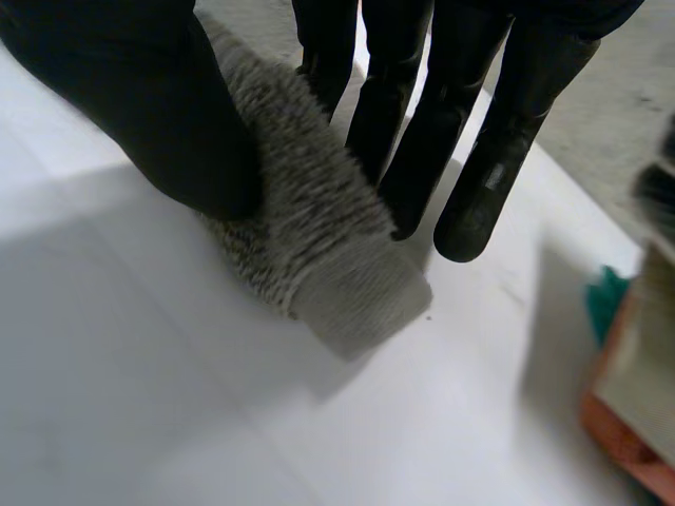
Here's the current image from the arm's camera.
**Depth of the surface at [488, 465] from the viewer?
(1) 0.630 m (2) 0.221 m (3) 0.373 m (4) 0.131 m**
4

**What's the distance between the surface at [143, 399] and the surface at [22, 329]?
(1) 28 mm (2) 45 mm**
1

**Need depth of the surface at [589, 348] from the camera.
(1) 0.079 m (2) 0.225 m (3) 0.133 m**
2

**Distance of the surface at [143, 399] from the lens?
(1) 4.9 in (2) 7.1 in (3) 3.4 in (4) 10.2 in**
3

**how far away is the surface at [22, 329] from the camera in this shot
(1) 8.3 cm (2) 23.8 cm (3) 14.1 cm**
1

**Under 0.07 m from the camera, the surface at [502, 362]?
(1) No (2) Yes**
1

